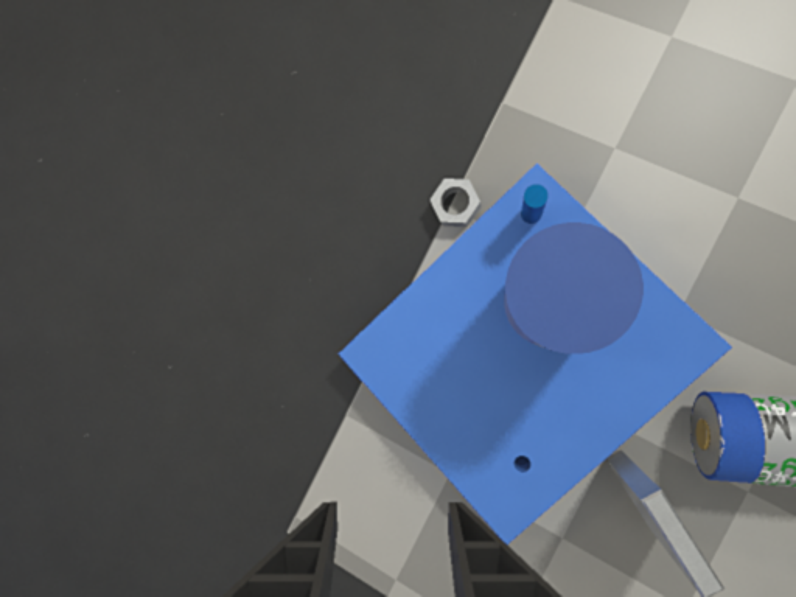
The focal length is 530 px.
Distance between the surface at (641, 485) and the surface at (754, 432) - 4.7 cm
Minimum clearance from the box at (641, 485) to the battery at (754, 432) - 2.0 cm
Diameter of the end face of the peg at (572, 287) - 3.7 cm
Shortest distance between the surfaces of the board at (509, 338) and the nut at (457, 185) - 0.4 cm
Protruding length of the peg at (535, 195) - 2.9 cm
